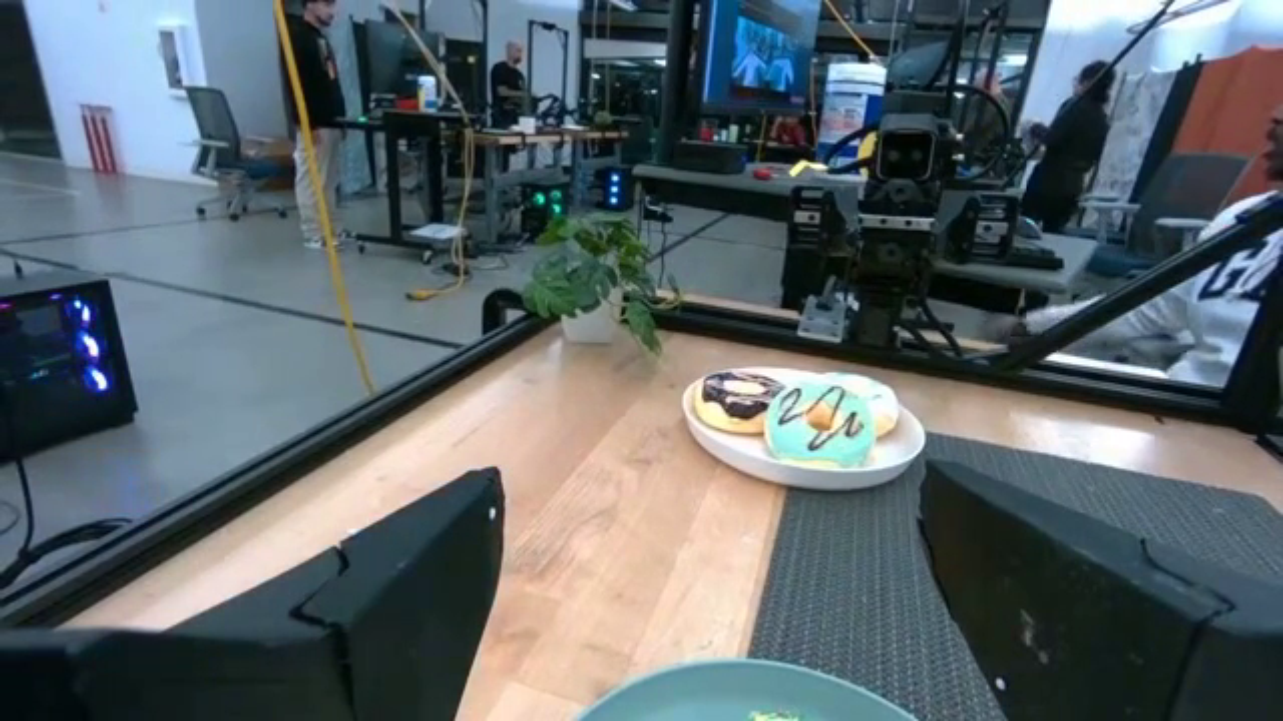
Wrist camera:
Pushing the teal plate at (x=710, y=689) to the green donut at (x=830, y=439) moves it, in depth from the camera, farther
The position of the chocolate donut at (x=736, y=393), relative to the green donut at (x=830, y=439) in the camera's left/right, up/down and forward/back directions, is 6 cm left, 3 cm up and 6 cm forward.
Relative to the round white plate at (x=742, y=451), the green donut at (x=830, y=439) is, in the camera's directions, 7 cm right, 1 cm up and 1 cm forward.
